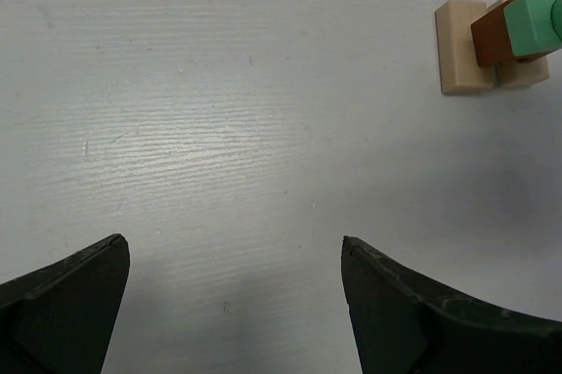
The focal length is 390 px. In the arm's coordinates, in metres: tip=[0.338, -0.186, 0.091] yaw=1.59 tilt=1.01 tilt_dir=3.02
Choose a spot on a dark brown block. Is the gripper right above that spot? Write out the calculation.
Dark brown block: pixel (492, 40)
Going straight down, the gripper lands at: (208, 243)
Gap right in the picture ≈ 0.173 m
Gap up in the picture ≈ 0.129 m
Picture right, in the arm's axes = (cos(yaw), sin(yaw)) = (cos(1.59), sin(1.59)) = (-0.019, 1.000)
Picture up, in the arm's axes = (-sin(yaw), cos(yaw)) = (-1.000, -0.019)
Move = gap right × picture right + gap up × picture up = 0.173 × (-0.019, 1.000) + 0.129 × (-1.000, -0.019) = (-0.132, 0.171) m
Goal = tip + move = (0.338, -0.186) + (-0.132, 0.171) = (0.206, -0.015) m
Length of the move = √((-0.132)² + 0.171²) = 0.216 m
Lined up (within 0.02 m)? 0.216 ≥ 0.02, so no
